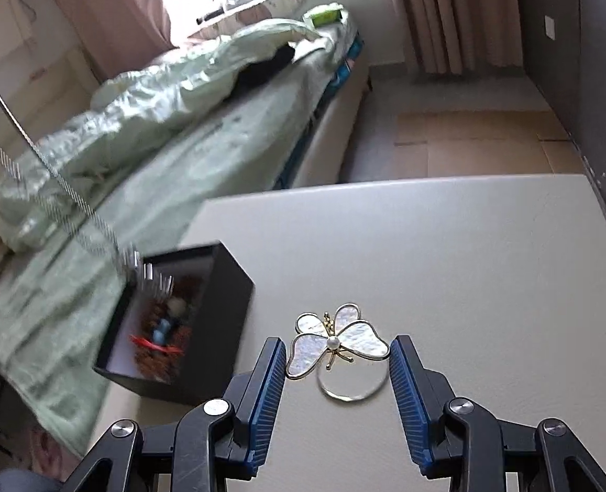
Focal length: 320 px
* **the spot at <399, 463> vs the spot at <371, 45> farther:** the spot at <371, 45>
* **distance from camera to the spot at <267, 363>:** 10 cm
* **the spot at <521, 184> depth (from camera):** 24 cm
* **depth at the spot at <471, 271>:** 21 cm
